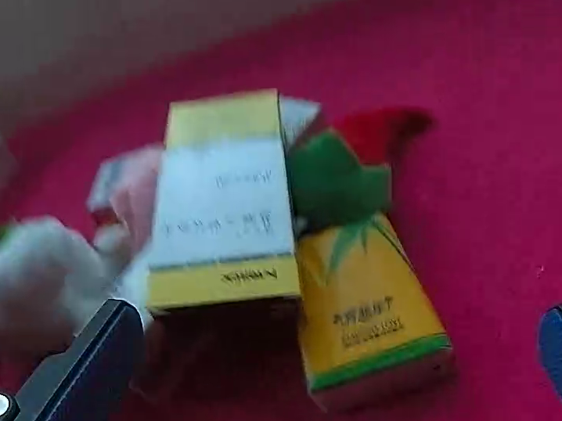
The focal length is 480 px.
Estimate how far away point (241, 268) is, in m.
0.164
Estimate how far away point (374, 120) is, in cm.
26.8
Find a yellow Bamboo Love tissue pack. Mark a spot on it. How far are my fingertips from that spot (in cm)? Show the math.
Where the fingertips would meet: pixel (342, 297), depth ≈ 12.9 cm
Yellow Bamboo Love tissue pack: pixel (374, 340), depth ≈ 15.6 cm
Ahead = object depth − fingertip depth = 15.6 − 12.9 = 2.7 cm
Right of the fingertips ≈ 1.1 cm
Down from the fingertips ≈ 2.3 cm
Distance = √(ahead² + right² + down²) = √(2.7² + 1.1² + 2.3²) = 3.7 cm
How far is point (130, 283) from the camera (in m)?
0.177
